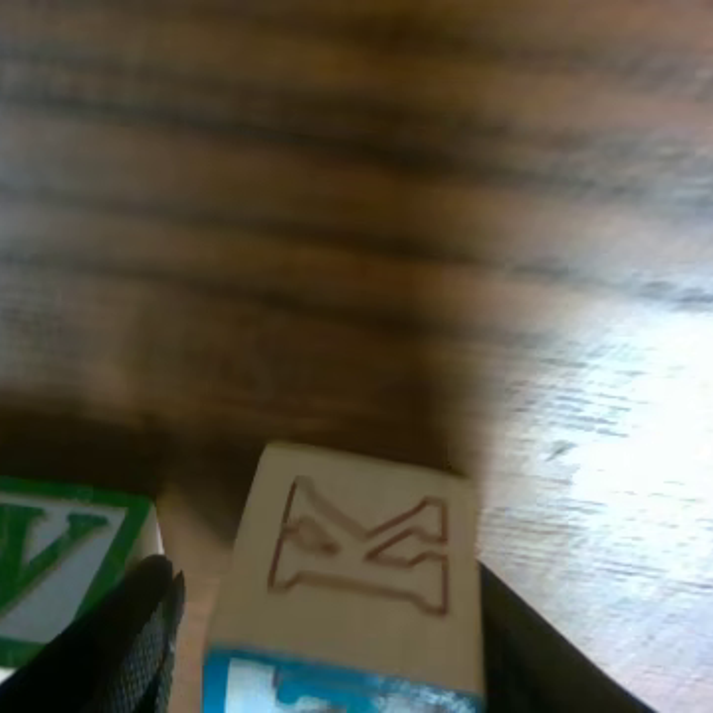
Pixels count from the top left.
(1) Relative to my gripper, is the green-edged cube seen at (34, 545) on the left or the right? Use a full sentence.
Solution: From the hand's current position, the green-edged cube seen at (34, 545) is to the left.
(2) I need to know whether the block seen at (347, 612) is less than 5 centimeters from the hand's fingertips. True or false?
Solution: true
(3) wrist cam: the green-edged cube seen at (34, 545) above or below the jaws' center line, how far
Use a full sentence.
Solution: In the gripper's frame, the green-edged cube seen at (34, 545)'s up/down displacement from the approach line is 0.8 centimeters up.
